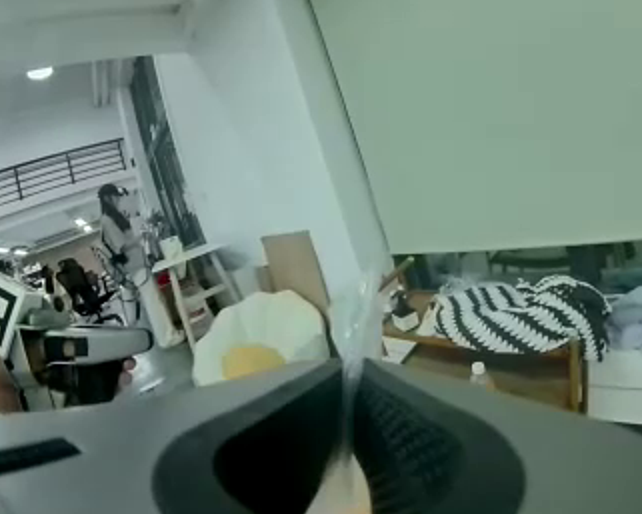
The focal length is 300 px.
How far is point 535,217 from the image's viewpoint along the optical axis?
3.142 feet

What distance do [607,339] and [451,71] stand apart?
3.539 feet

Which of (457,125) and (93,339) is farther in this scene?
(457,125)

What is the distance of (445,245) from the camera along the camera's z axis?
132.6 cm

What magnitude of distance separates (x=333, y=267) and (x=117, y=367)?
1447 millimetres

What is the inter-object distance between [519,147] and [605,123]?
308 mm

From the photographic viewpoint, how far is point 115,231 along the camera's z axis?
226.1 cm

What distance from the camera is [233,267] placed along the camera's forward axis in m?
2.867

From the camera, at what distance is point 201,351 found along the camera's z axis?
195.9 cm

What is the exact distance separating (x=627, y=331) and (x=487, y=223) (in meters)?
0.679

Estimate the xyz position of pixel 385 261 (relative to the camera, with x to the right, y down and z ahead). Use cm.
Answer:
(34.3, 2.5, 161.3)

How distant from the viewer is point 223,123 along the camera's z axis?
209.6 centimetres

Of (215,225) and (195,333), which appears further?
(215,225)

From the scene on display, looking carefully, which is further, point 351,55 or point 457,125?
point 351,55

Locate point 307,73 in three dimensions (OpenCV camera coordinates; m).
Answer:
(-0.088, -0.909, 1.346)

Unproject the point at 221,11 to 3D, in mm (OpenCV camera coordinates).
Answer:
(-720, -1604, 1612)

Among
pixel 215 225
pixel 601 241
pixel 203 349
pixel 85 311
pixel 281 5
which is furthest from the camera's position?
pixel 85 311

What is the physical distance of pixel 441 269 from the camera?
188.4cm

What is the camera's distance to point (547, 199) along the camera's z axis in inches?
35.28

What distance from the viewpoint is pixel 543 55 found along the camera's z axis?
2.281ft

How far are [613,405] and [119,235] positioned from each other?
3.165 meters

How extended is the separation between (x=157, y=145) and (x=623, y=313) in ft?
19.306

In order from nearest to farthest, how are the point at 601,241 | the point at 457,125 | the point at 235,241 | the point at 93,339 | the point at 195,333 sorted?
the point at 93,339
the point at 601,241
the point at 457,125
the point at 195,333
the point at 235,241
